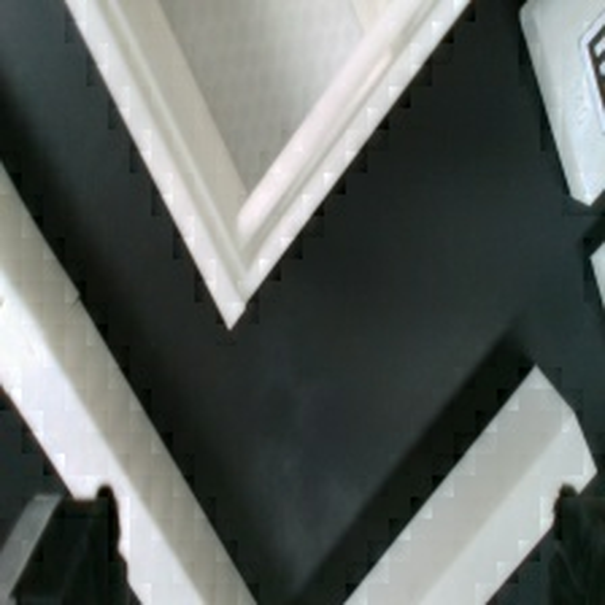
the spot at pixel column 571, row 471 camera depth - 181 mm
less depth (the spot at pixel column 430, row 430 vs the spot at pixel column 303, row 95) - The spot at pixel column 303, row 95
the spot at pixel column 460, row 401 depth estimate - 207 mm
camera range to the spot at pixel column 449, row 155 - 188 mm
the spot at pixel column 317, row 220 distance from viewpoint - 190 mm
